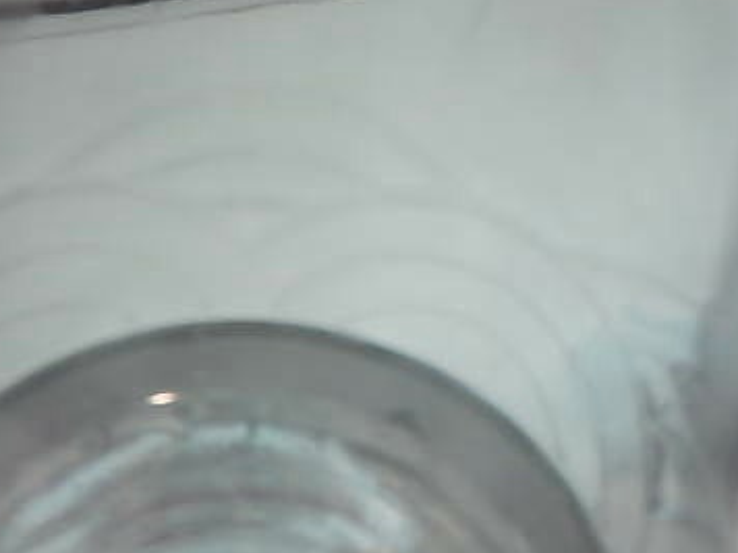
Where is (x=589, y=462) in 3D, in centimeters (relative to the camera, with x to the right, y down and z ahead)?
(6.4, 5.4, 26.8)

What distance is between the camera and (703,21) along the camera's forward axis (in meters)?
0.525

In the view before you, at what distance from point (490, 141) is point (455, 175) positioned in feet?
0.108

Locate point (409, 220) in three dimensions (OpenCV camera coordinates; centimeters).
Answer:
(1.5, -2.0, 34.2)

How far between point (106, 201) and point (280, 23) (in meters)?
0.151

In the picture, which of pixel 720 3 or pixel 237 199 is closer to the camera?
pixel 237 199

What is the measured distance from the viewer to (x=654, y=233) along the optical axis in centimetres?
36.3

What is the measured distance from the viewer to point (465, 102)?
0.414 m

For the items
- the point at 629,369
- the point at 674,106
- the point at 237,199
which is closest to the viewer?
the point at 629,369

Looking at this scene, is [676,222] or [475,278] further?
[676,222]

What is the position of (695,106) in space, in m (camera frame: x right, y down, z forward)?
(0.154, -0.080, 0.447)

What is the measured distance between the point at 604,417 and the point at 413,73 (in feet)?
0.658

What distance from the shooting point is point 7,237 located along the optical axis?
1.001 feet

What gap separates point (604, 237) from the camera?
355 millimetres

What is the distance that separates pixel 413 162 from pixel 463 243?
49 millimetres

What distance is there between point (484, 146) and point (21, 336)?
0.658 feet

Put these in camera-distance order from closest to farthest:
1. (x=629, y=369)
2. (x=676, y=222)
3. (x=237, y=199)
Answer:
1. (x=629, y=369)
2. (x=237, y=199)
3. (x=676, y=222)

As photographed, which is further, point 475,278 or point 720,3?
point 720,3

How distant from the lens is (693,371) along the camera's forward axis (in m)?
0.307

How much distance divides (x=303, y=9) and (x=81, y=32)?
0.343ft

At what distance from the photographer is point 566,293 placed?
1.072 feet

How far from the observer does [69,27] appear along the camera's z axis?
401 millimetres

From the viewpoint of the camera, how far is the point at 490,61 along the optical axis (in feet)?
1.464
